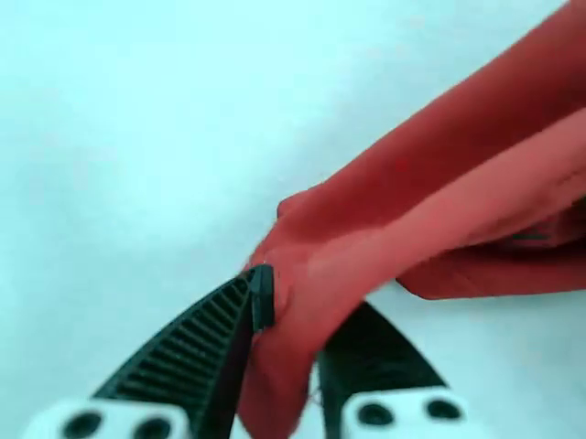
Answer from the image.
Compute the depth of the spot at 58,380 in camera coordinates. Answer in a sentence. Answer: The spot at 58,380 sits 19.5 cm from the camera.
Tell me if the spot at 96,154 is nearer to the camera than 44 cm. Answer: yes
Check whether the spot at 177,398 lies at a greater depth than the spot at 330,92. Answer: no
Taking depth into account, what's the distance between the spot at 472,69 and the spot at 177,398? Answer in a sentence. Answer: The spot at 177,398 lies at a distance from the spot at 472,69 of about 15.3 cm.
The spot at 215,322 — depth? Answer in a sentence. Answer: Looking through the camera, the spot at 215,322 is about 10.3 cm away.
Is the spot at 472,69 less than 30 cm away from where the picture was taken? Answer: yes
